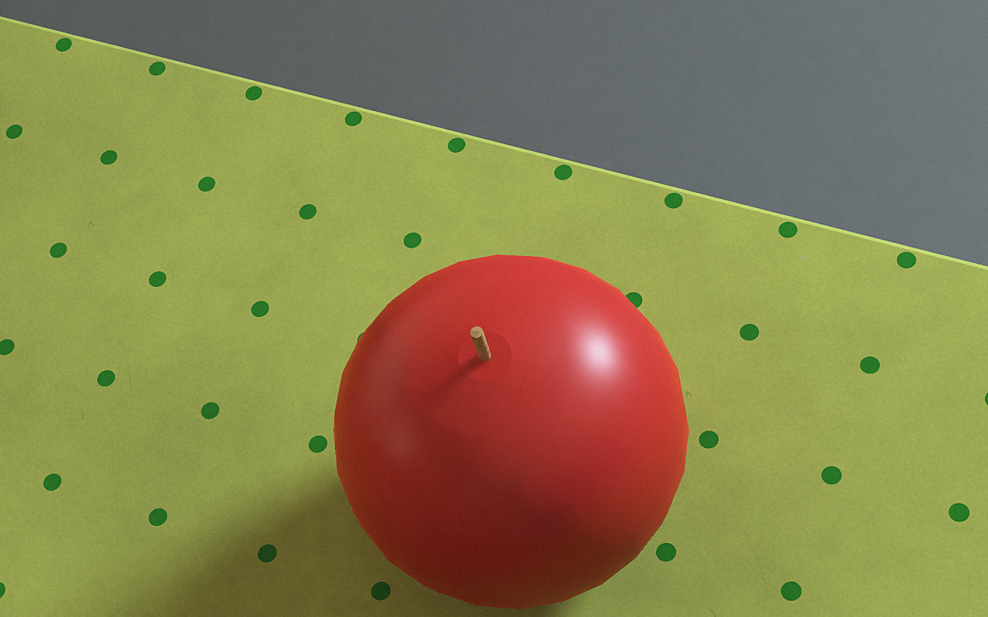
Operator: depth from camera for the surface at (x=95, y=380)
Give it in inches. Reply in plain English.
Robot: The range from the camera to the surface at (x=95, y=380) is 19.9 inches.
Operator: What is the distance between the camera and the surface at (x=565, y=255), in inches? Reply in plain English.
Robot: Seen from the camera, the surface at (x=565, y=255) lies at a depth of 19.7 inches.
Operator: What's the depth to the surface at (x=703, y=353), in inches? Reply in plain English.
Robot: The depth of the surface at (x=703, y=353) is 19.0 inches.
